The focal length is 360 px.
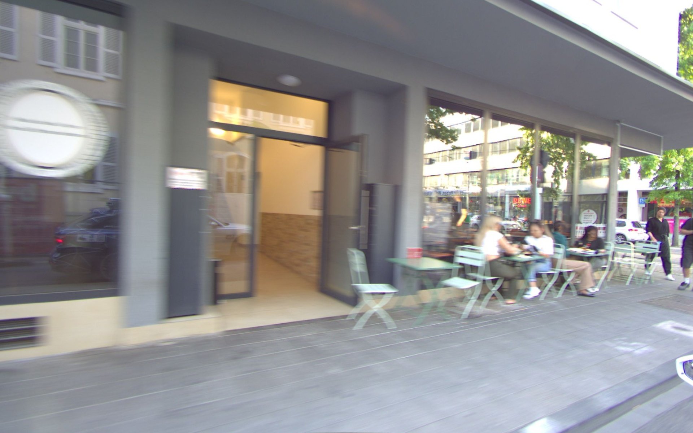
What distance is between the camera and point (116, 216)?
338 centimetres

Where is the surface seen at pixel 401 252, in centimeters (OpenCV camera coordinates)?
(75, 47, 516)

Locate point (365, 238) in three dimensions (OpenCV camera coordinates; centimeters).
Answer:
(24, 27, 518)

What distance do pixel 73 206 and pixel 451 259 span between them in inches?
340

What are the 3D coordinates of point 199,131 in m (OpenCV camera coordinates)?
(-1.78, -1.00, 4.21)

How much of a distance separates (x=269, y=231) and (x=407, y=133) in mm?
4711

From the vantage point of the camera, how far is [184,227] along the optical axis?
12.5ft

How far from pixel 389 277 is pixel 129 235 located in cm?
327

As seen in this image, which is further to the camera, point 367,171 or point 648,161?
point 648,161

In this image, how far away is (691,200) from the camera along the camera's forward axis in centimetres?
2304

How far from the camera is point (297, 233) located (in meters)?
7.01

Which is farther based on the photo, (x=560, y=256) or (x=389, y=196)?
(x=560, y=256)

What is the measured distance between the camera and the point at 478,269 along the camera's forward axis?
544 cm

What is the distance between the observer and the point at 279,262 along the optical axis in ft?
25.8

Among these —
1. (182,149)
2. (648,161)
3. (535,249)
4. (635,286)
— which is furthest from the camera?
(648,161)

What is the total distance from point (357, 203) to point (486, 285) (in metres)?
2.28

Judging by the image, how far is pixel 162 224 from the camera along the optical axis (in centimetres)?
366

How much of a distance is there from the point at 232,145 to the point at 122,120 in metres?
7.09

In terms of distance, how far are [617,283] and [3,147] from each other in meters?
9.83

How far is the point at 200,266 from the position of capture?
4222 mm

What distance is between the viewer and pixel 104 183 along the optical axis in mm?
3386

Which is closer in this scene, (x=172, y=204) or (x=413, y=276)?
(x=172, y=204)

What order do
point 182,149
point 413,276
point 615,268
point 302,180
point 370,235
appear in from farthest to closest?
point 615,268 > point 302,180 > point 370,235 > point 413,276 > point 182,149
